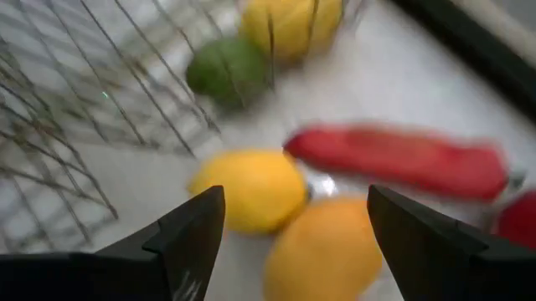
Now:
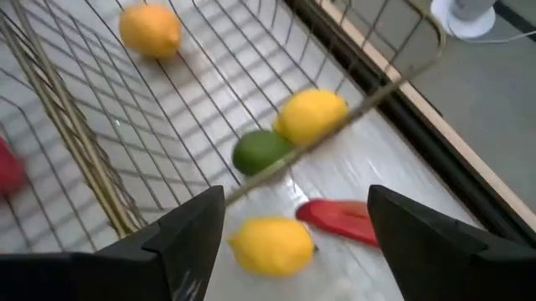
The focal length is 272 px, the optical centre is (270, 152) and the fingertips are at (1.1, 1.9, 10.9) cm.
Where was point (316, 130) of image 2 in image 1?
[300, 34]
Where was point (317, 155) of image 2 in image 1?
[310, 70]
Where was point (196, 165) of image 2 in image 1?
[154, 102]
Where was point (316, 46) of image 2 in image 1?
out of view
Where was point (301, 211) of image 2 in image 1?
[291, 144]
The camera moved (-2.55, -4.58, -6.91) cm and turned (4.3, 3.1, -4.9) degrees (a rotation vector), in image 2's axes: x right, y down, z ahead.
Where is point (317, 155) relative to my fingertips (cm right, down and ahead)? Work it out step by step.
In image 1: (310, 70)
Lens distortion: small
Without the rotation = (310, 70) rotated by (-4.3, -3.1, 4.9) degrees = (300, 95)
Disparity in y = 95 − 155 = -60 px
Pixels from centre = 95 − 152 = -57 px
Depth = (focal length × move down − pixels from centre × move ahead) ÷ disparity = (272 × (-4.58) − (-57) × (-6.91)) ÷ (-60) = (-1245.76 − 393.87) ÷ (-60) = -1639.63 ÷ (-60) = 27.3 cm
Right of the camera = (x − centre x) × depth ÷ focal length = (317 − 270) × 27.3 ÷ 272 = 4.7 cm
Down from the camera = (y − centre y) × depth ÷ focal length = (155 − 152) × 27.3 ÷ 272 = 0.3 cm
From the fingertips = (right, down, depth) − fingertips = (4.7, 0.3, 27.3) − (1.1, 1.9, 10.9) = (3.6, -1.6, 16.4) cm
Between the fingers? no
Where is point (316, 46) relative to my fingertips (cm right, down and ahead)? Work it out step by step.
In image 1: out of view, so can't triangulate
Depth ≈ 32.4 cm
Right of the camera ≈ 5.6 cm
Down from the camera ≈ -12.8 cm
From the fingertips = (right, down, depth) − fingertips = (5.6, -12.8, 32.4) − (1.1, 1.9, 10.9) = (4.5, -14.7, 21.5) cm
Between the fingers? no
